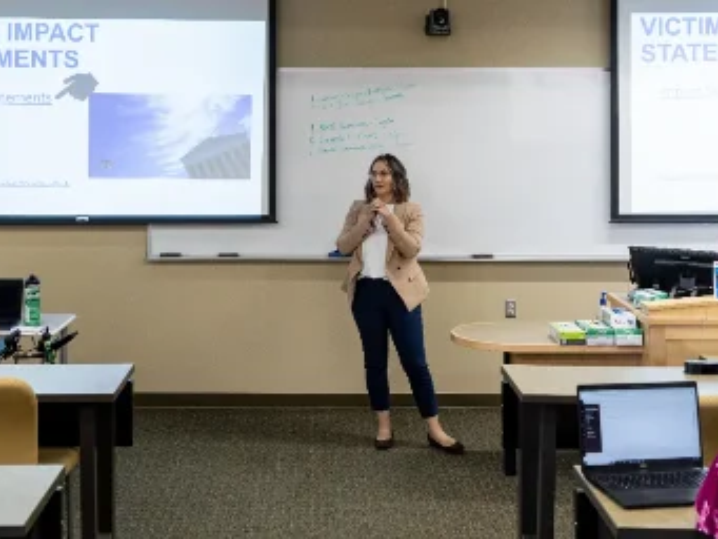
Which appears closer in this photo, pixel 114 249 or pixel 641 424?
pixel 641 424

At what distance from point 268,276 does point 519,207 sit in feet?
4.62

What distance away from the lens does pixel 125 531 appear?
397 cm

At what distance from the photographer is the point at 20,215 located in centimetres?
616

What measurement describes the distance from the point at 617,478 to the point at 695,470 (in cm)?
18

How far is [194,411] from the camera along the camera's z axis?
6.21 meters

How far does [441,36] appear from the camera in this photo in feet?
20.1

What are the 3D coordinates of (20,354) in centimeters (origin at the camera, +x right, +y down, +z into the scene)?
(-136, 34, 463)

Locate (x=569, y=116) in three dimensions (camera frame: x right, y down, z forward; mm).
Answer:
(1132, -821, 6141)

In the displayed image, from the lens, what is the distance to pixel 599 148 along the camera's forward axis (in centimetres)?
614

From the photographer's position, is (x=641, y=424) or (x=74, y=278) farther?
(x=74, y=278)

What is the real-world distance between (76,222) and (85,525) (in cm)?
322

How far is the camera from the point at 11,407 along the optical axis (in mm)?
3058

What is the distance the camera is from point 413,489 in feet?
14.9

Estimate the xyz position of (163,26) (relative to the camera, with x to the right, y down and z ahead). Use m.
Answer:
(-1.04, -1.29, 6.11)

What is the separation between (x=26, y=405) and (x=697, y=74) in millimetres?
4307

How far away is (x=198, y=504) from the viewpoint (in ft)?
14.2

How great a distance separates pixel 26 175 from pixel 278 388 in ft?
5.81

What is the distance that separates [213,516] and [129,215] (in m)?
2.43

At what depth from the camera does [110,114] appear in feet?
20.1
